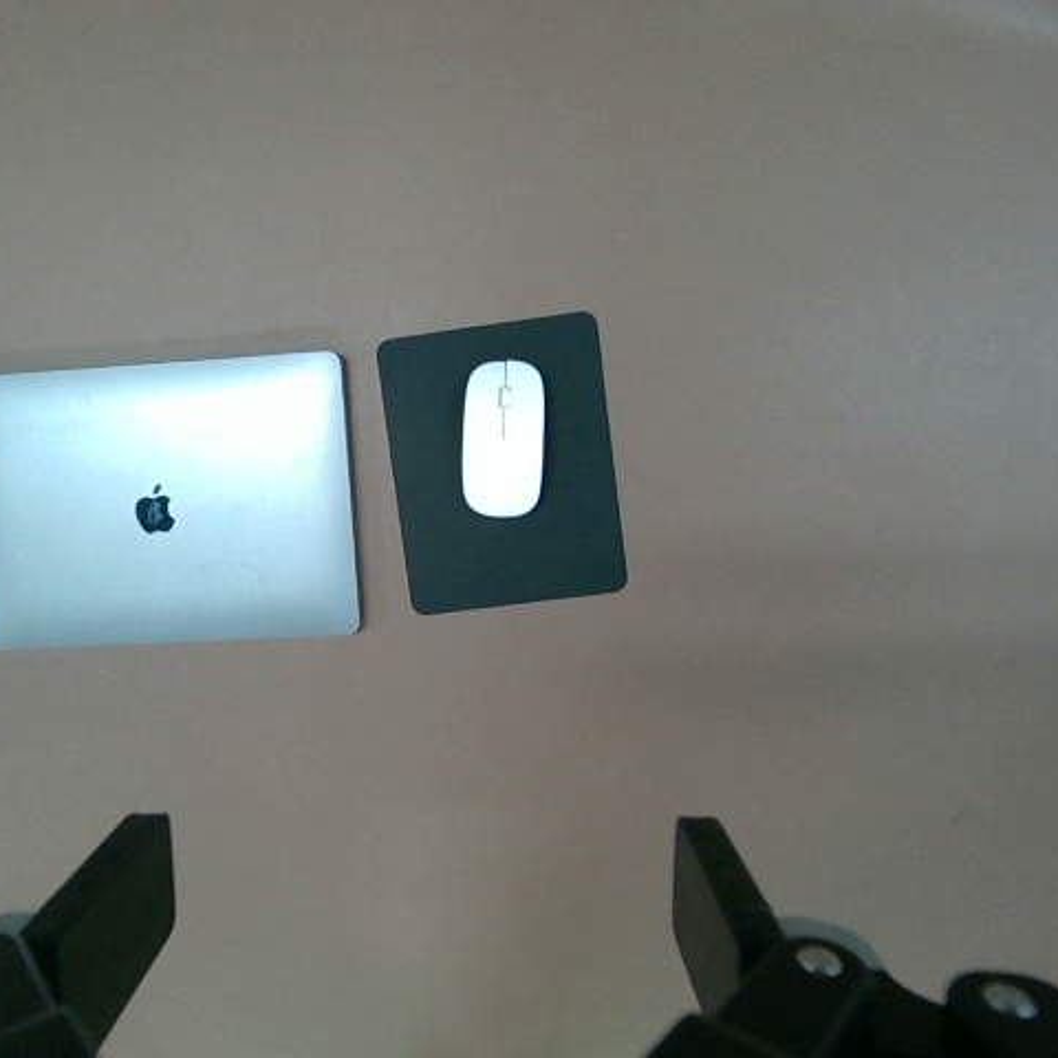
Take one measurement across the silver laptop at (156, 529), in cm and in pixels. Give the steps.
Actual size ≈ 21.1 cm
Endpoints: (144, 366), (165, 643)
Size in pixels = √((165 − 144)² + (643 − 366)²) = 278 px
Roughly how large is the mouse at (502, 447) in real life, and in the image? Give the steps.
Actual size ≈ 11.3 cm
Endpoints: (500, 517), (506, 360)
Size in pixels = √((506 − 500)² + (517 − 360)²) = 157 px
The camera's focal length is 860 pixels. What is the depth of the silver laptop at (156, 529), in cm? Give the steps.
Depth = focal length × actual size / size in pixels = 860 × 21.1 / 278 = 65.3 cm
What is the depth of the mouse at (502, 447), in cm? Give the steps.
Depth = focal length × actual size / size in pixels = 860 × 11.3 / 157 = 61.9 cm
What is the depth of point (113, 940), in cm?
12.7
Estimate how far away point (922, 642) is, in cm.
63.7
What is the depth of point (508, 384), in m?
0.614
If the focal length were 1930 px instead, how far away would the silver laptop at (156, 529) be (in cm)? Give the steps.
Depth = focal length × actual size / size in pixels = 1930 × 21.1 / 278 = 146.5 cm
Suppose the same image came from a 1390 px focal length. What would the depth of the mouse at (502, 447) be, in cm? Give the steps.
Depth = focal length × actual size / size in pixels = 1390 × 11.3 / 157 = 100.0 cm
